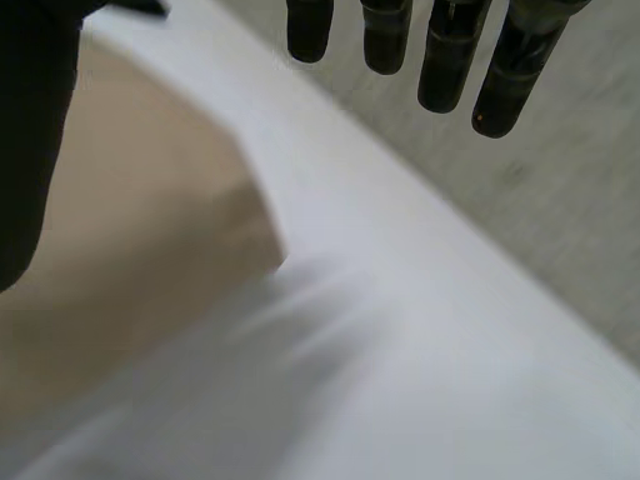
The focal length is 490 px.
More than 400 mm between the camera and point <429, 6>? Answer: Yep.
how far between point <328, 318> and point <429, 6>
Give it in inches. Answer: 17.7 in.
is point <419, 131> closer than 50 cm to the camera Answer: Nope.
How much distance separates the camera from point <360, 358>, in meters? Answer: 0.255 m.
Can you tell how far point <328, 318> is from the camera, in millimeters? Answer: 264 mm.
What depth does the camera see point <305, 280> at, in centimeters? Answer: 27.8 cm.
